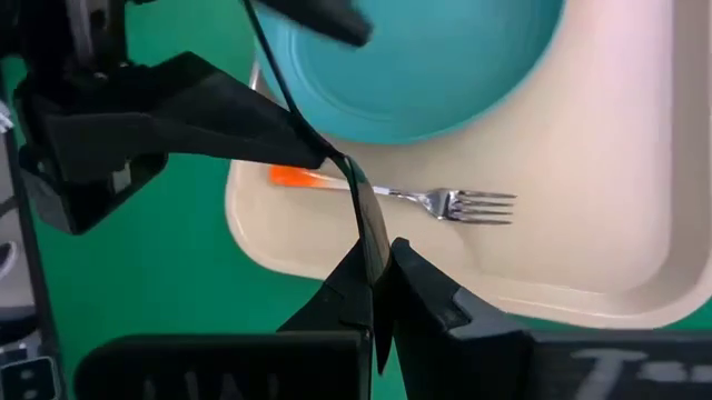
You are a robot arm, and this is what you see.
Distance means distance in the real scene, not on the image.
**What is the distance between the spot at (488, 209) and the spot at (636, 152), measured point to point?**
106 millimeters.

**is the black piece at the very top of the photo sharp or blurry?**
it looks blurry.

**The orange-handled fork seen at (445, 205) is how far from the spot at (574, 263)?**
96 millimeters.

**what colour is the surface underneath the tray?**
the surface under the tray is green.

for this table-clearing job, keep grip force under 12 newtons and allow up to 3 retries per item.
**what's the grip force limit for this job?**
12 newtons

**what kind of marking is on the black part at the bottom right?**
pale lettering

